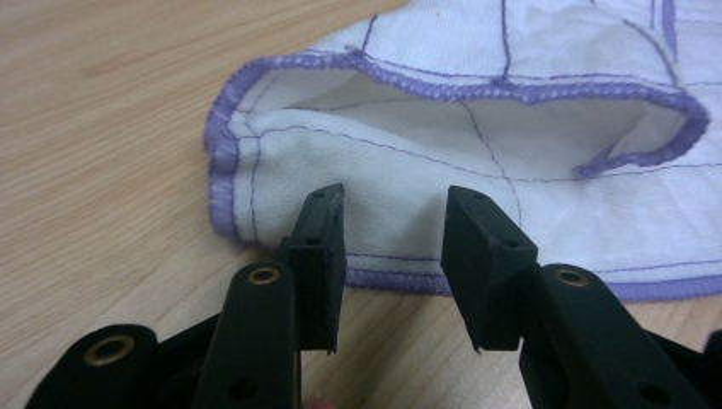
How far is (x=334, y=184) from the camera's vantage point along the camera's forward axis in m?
0.10

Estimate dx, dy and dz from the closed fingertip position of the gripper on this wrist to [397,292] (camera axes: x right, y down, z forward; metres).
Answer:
(0.002, 0.019, 0.000)

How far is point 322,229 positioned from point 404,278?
1.60 inches

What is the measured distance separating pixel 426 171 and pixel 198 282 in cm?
7.6

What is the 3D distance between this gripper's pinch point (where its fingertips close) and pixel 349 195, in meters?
0.02

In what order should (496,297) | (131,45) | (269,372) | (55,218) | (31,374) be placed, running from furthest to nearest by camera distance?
(131,45)
(55,218)
(31,374)
(496,297)
(269,372)

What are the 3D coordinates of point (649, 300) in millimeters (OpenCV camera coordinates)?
(93, 31, 118)

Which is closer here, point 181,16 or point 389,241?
point 389,241

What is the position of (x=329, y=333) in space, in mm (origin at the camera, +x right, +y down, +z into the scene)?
(-6, 25, 73)

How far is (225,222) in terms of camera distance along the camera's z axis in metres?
0.11

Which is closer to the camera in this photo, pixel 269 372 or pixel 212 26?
pixel 269 372

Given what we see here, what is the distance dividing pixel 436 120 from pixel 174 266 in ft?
0.31

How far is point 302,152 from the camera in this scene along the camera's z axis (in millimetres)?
101

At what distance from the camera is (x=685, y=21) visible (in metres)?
0.19

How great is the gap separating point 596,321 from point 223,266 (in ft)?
0.32

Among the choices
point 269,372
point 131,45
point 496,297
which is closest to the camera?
point 269,372

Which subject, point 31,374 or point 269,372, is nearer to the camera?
point 269,372

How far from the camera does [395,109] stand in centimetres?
12.0

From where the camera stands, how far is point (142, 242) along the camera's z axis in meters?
0.12

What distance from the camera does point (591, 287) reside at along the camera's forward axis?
0.215 feet

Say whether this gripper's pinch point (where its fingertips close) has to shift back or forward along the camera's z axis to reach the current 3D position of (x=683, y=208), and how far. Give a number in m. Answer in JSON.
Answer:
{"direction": "forward", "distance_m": 0.021}

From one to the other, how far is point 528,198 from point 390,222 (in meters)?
0.05

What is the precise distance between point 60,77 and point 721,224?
258 millimetres

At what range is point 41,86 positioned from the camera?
14.4cm

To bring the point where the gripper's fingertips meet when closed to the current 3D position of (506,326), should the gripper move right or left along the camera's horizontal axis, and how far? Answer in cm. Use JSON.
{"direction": "right", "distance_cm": 2.0}

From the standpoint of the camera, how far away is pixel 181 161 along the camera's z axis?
13.2cm

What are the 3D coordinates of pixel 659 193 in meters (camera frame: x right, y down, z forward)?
(0.109, -0.004, 0.134)
